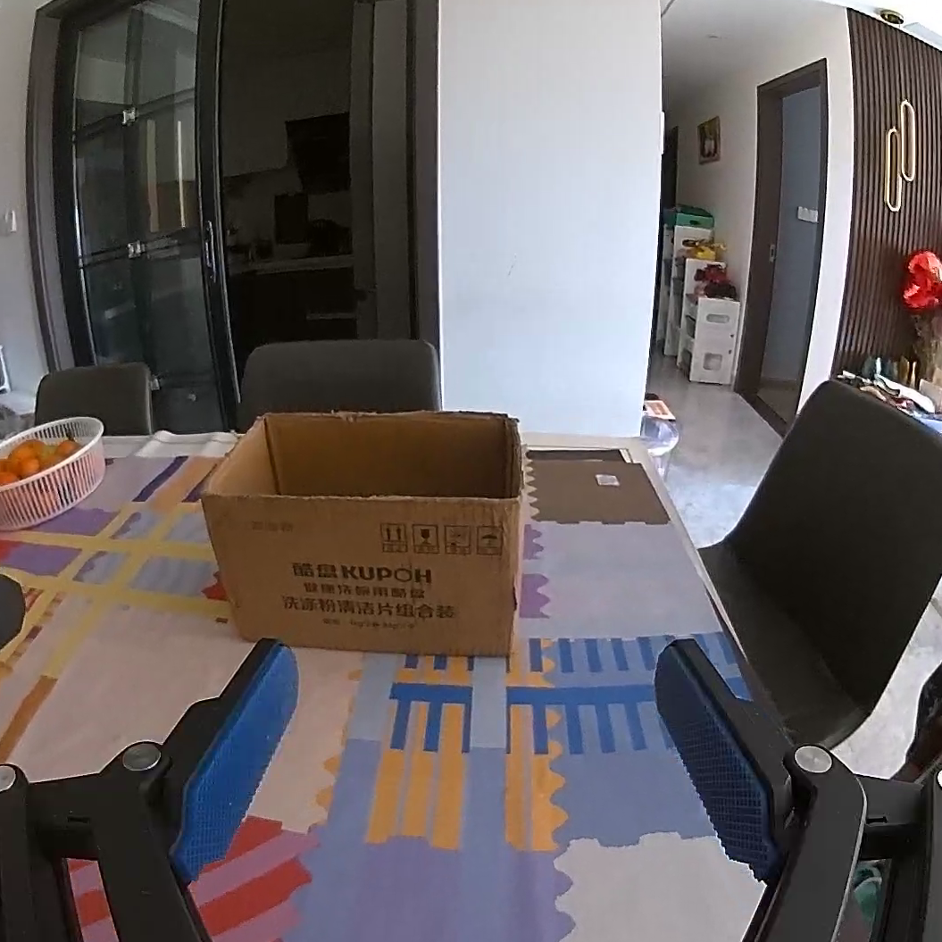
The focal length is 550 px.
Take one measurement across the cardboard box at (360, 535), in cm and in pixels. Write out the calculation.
Physical span ≈ 20.6 cm
Opposite edges: (356, 651), (365, 413)
Span in the image = √((365 − 356)² + (651 − 413)²) = 238 px
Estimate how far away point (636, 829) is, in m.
0.289
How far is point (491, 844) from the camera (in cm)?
28.5
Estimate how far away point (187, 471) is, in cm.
72.1
